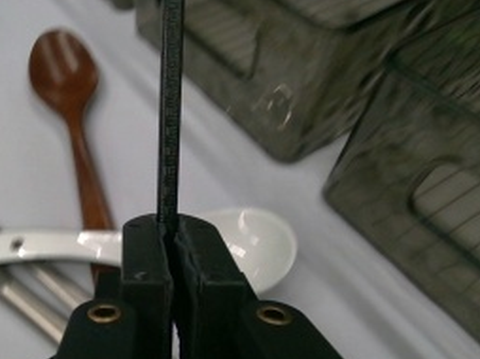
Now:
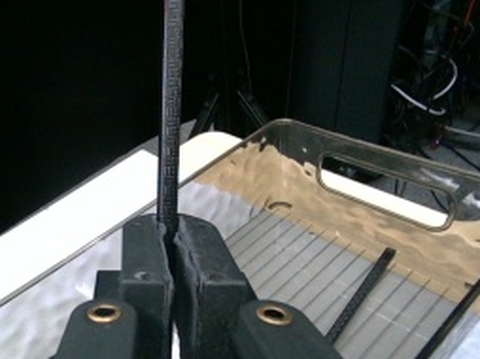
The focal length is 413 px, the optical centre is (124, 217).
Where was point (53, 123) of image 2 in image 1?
out of view
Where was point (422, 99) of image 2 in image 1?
out of view
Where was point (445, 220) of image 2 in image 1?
out of view
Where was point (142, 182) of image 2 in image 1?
out of view
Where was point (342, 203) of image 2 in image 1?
out of view
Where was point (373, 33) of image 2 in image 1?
out of view
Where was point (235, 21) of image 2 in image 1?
out of view
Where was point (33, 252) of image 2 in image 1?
out of view
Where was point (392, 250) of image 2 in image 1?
out of view
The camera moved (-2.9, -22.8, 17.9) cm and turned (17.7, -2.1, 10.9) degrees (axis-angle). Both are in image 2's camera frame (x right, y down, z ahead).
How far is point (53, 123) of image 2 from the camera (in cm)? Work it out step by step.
Match in image 1: out of view, so can't triangulate
Estimated depth ≈ 67.3 cm
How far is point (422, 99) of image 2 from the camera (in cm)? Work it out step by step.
Match in image 1: out of view, so can't triangulate
Estimated depth ≈ 121.1 cm
